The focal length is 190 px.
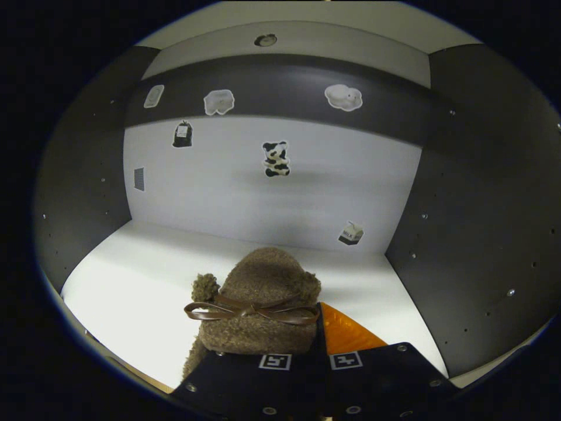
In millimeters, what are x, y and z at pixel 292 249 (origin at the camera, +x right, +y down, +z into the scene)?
(19, 72, 298)

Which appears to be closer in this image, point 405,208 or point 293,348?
point 293,348

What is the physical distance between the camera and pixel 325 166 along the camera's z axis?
240 mm

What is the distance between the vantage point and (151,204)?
0.297 metres

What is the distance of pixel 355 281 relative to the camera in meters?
0.226

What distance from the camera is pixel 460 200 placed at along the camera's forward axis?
5.05 inches

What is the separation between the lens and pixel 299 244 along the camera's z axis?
29.8cm

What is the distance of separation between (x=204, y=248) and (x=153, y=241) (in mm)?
106

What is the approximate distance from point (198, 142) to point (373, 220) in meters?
0.300

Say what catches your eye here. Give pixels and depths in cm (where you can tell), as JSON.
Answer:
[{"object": "brown fuzzy shoe", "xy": [259, 292]}, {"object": "stickered back panel", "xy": [259, 193], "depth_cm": 26.7}]

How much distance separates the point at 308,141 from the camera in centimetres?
22.8

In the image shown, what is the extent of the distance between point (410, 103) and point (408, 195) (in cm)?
16.6

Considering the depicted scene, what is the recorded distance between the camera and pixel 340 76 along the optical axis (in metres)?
0.179

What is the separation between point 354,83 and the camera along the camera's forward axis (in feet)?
0.595

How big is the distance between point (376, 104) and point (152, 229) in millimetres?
448

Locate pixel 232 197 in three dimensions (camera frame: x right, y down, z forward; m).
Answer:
(-0.073, -0.022, 0.275)

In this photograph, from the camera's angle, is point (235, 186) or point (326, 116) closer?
point (326, 116)

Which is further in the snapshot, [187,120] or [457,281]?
[187,120]
